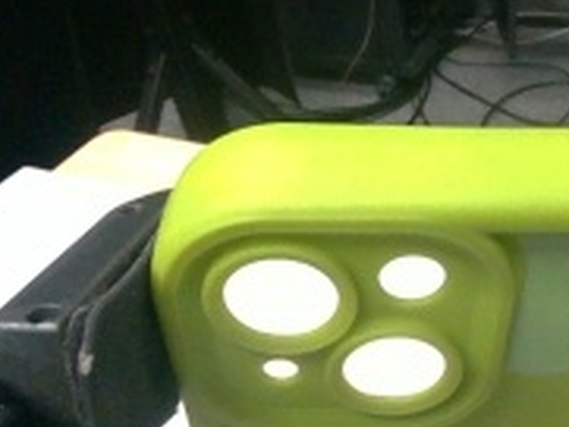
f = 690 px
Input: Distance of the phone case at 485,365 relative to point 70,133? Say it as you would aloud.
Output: One hundred fifty-seven centimetres.
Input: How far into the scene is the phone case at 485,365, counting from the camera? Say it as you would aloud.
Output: Eight centimetres.
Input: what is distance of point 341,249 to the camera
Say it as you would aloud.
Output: Seven centimetres.
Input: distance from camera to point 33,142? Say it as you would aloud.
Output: One hundred forty-eight centimetres.
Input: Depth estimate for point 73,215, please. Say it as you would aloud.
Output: Fifty-nine centimetres.
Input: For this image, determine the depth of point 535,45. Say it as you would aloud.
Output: One hundred ninety centimetres.
